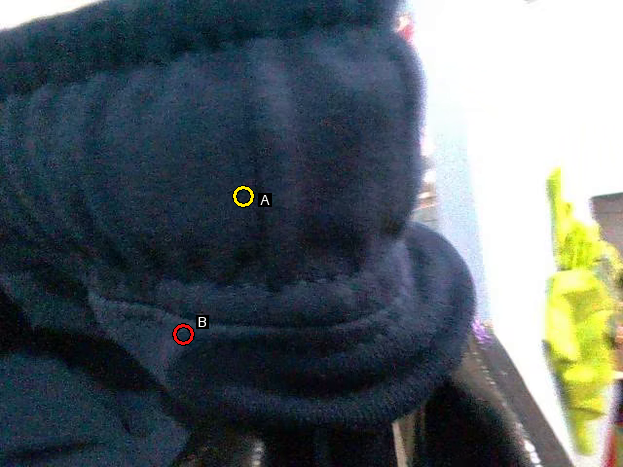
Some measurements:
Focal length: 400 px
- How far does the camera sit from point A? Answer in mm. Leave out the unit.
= 58
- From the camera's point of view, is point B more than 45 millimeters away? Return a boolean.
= true
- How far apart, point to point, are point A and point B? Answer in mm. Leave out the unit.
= 25
